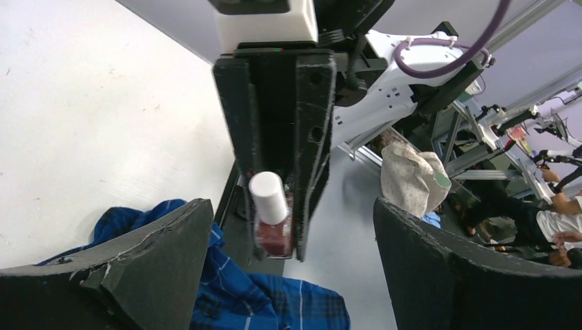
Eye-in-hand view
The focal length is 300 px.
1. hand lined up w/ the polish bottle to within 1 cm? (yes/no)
No.
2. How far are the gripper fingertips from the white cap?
~1.6 cm.
